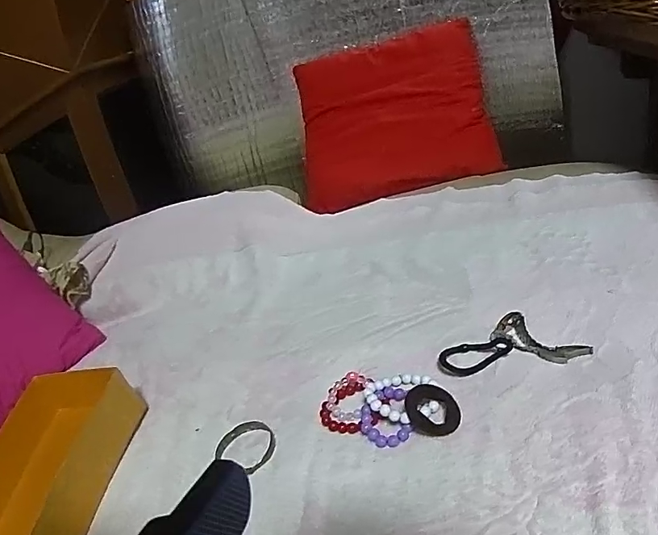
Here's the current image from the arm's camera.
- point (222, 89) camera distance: 1.181 metres
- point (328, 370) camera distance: 0.483 metres
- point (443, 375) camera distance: 0.424 metres
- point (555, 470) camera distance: 0.300 metres
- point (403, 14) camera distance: 1.017 metres
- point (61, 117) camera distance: 1.039 metres
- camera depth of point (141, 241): 0.909 metres
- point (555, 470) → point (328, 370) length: 0.244 metres
